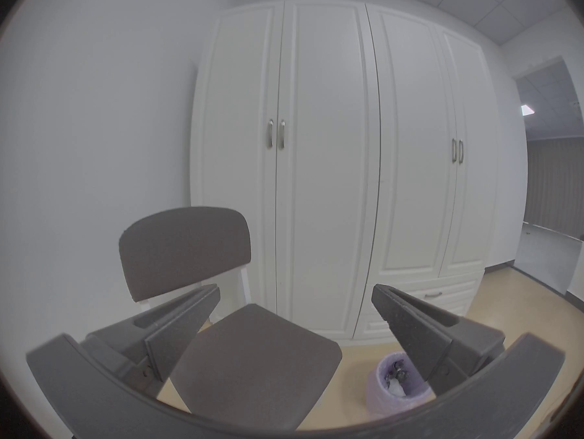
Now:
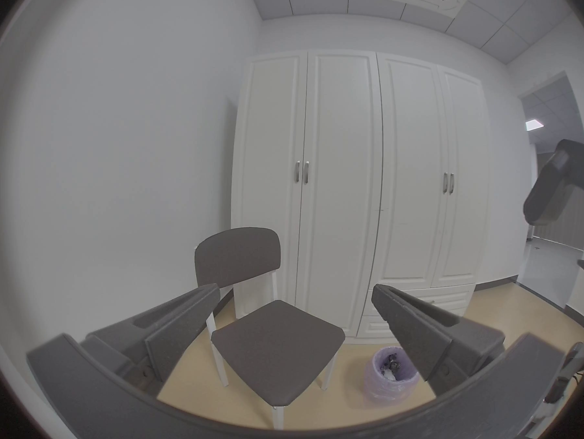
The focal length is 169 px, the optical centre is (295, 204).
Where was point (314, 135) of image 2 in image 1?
[291, 88]
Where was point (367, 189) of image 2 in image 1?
[362, 154]
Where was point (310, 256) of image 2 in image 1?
[292, 244]
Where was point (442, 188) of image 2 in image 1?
[451, 157]
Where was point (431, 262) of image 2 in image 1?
[439, 246]
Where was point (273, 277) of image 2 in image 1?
[243, 274]
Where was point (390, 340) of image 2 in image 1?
[389, 340]
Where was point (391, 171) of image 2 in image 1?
[391, 132]
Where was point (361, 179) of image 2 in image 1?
[354, 142]
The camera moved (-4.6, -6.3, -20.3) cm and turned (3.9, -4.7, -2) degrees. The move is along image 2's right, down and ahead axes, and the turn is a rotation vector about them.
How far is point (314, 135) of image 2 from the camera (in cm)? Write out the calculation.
Match in image 1: (291, 88)
Lens distortion: too large to triangulate
Depth ≈ 81.7 cm
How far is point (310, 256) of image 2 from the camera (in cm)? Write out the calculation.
Match in image 1: (292, 244)
Lens distortion: small
With the camera's turn undone = (292, 244) rotated by (-3.9, 4.7, 2) degrees = (304, 257)
Parallax in x = 304 - 310 = -6 px, too small to triangulate
Depth ≈ 86.7 cm
